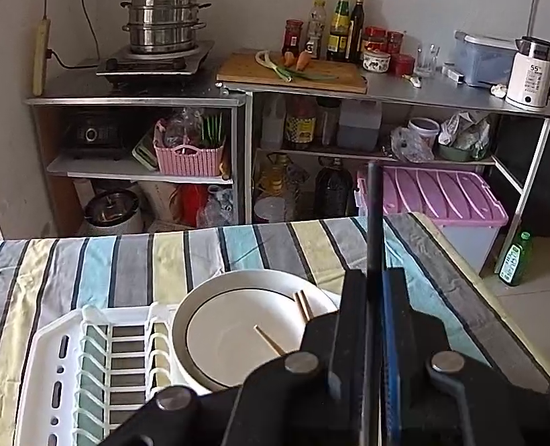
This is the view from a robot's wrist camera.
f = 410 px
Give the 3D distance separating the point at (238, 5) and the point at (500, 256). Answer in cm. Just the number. 141.8
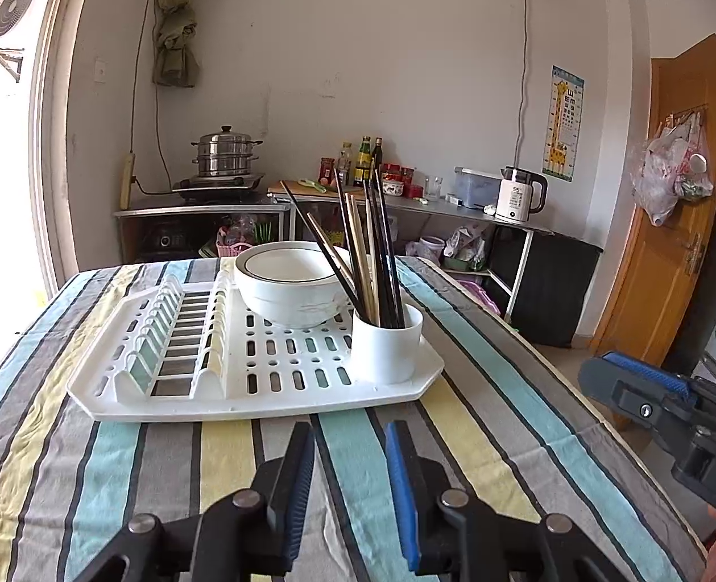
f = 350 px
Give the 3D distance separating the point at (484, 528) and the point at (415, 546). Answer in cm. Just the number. 1.6
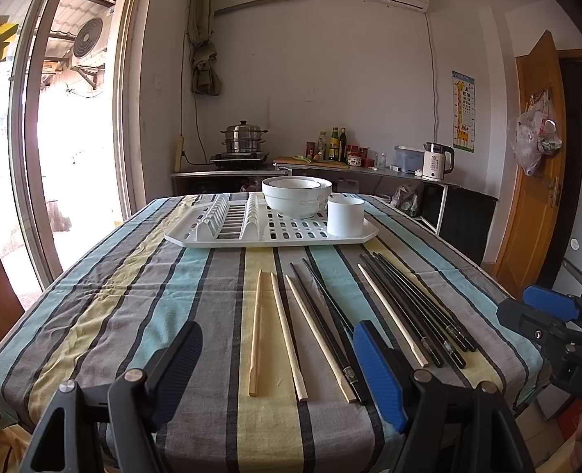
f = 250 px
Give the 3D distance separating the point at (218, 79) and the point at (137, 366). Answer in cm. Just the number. 199.1
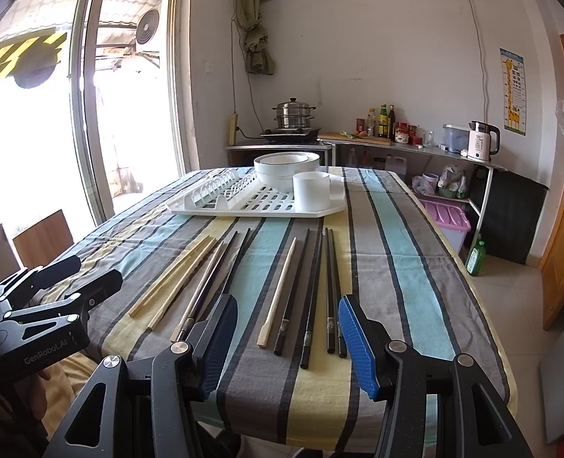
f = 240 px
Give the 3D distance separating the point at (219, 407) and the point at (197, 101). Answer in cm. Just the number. 152.5
